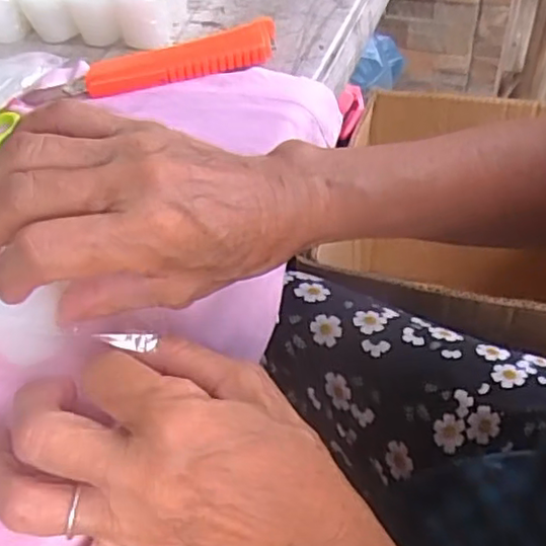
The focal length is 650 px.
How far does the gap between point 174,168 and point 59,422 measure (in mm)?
102

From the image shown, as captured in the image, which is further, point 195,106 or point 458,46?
point 458,46

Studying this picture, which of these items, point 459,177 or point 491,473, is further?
point 491,473

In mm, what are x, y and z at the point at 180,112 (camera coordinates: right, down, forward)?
(-57, -100, 396)

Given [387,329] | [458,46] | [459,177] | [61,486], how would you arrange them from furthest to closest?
1. [458,46]
2. [387,329]
3. [459,177]
4. [61,486]

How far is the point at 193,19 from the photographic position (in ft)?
1.58

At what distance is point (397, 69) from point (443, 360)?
19.32 inches

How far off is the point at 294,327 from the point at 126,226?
0.851 ft

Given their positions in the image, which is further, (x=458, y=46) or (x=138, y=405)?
(x=458, y=46)

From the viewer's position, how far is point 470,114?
0.71m

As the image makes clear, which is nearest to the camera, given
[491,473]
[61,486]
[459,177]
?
[61,486]

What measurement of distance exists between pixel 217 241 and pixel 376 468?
0.27 m

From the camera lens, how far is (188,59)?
414 millimetres

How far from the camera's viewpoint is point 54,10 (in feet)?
1.47

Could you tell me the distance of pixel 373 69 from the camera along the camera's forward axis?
697 mm

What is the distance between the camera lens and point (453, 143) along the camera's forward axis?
323 mm

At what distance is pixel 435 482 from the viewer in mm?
414

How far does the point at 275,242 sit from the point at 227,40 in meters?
0.21

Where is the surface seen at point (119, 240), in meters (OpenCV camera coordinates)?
(-0.055, -0.012, 0.231)

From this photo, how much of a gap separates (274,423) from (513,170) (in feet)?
0.55

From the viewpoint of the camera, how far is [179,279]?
26.5 cm

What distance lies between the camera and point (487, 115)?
704mm

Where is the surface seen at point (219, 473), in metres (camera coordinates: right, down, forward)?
(-0.019, 0.070, 0.236)
